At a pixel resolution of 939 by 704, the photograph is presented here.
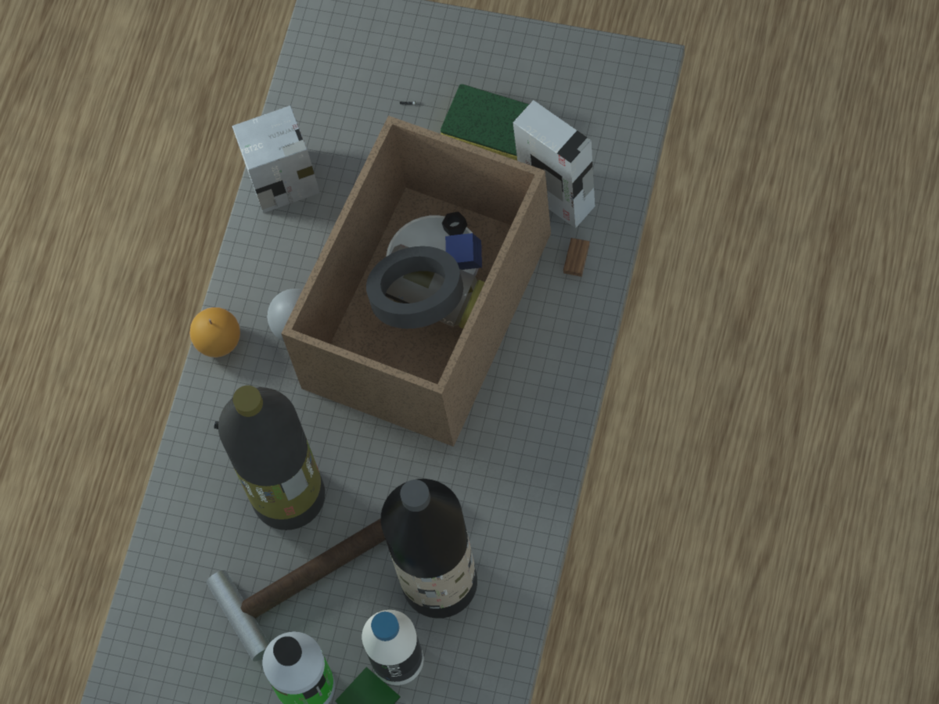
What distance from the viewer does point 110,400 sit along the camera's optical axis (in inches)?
150.74

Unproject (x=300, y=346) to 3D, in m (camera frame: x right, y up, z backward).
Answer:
(-0.193, 0.006, -2.758)

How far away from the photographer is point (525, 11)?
4.047m

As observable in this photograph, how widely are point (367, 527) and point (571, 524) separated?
0.783ft

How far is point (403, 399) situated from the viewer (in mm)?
2775

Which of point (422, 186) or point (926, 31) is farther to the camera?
point (926, 31)

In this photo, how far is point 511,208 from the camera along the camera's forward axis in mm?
2914

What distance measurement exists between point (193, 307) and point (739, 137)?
927 mm

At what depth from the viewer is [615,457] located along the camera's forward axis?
3.730 metres

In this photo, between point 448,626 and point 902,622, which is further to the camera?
point 902,622

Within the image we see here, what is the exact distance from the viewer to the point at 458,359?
8.930 ft

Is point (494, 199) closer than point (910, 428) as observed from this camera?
Yes

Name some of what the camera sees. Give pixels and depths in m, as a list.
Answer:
- tile [368,691]: 2.747 m
- bottle [393,647]: 2.647 m

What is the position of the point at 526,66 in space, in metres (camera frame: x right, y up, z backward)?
(0.072, 0.360, -3.048)

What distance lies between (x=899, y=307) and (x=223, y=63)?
1.193 meters

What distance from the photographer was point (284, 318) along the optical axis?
2870mm

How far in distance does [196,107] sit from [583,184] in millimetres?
1304

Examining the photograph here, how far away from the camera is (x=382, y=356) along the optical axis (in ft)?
9.534
